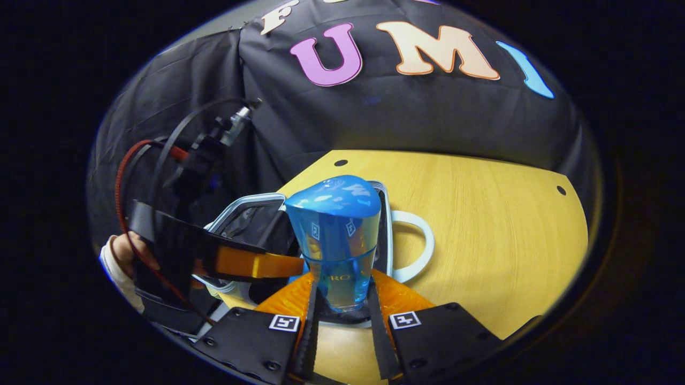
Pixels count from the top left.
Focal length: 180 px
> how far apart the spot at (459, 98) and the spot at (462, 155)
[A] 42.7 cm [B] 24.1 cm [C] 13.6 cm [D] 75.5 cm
[B] 24.1 cm
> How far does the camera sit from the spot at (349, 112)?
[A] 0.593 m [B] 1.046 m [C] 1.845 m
[A] 0.593 m
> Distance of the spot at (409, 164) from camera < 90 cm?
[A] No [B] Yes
[B] Yes
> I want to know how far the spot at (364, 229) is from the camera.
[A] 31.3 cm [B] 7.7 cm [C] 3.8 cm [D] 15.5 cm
[B] 7.7 cm
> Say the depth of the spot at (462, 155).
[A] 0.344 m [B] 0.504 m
[B] 0.504 m
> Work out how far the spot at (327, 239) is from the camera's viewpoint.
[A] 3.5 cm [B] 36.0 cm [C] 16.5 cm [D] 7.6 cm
[D] 7.6 cm
